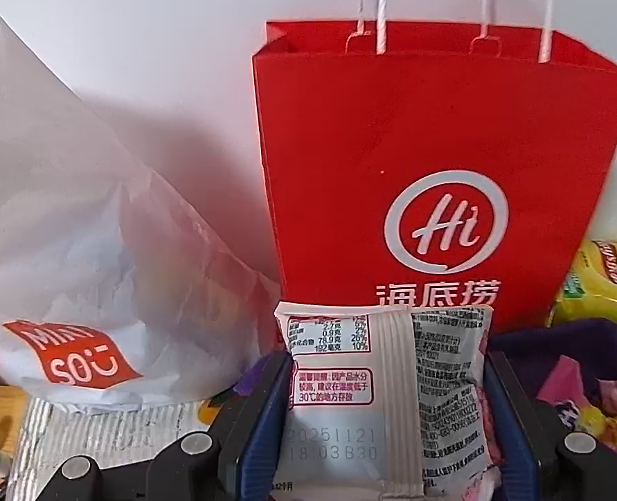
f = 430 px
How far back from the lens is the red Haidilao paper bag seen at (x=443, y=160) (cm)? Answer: 23.5 centimetres
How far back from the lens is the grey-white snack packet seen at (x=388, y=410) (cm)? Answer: 9.6 centimetres
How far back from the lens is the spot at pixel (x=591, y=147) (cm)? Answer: 22.0 centimetres
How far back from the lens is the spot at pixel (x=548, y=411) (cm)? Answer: 8.0 centimetres
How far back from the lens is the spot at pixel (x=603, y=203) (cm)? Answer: 39.0 centimetres
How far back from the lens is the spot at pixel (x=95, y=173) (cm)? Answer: 21.7 centimetres
